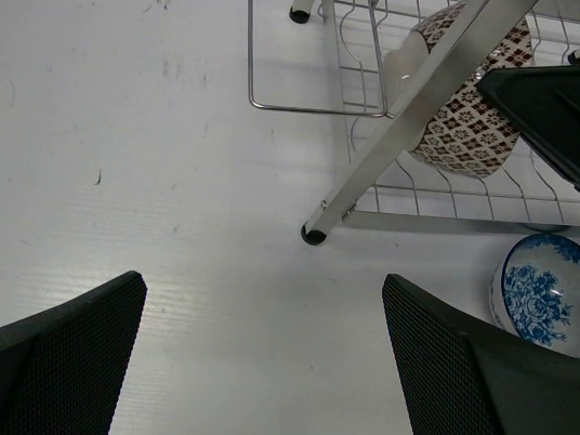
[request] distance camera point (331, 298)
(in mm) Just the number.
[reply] 372
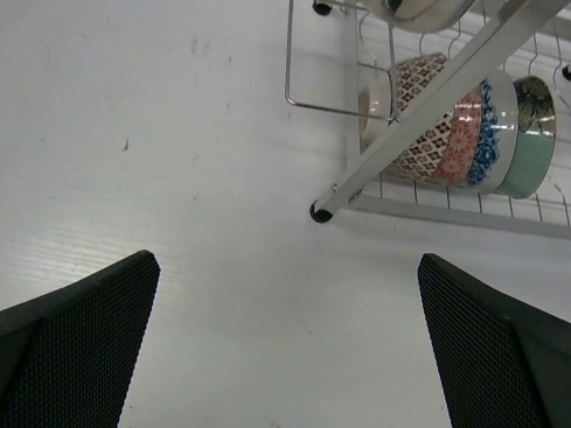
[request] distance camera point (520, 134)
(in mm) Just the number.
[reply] 380
